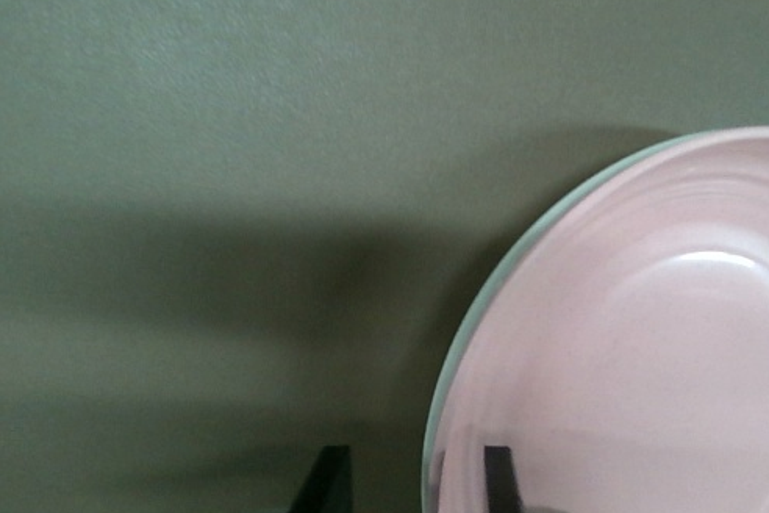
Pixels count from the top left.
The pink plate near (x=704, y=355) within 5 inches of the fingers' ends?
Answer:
Yes
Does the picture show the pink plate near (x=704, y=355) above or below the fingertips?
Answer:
Above
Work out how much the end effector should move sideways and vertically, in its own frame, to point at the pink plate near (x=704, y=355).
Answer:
3.6 inches to the right, 1.0 inches up
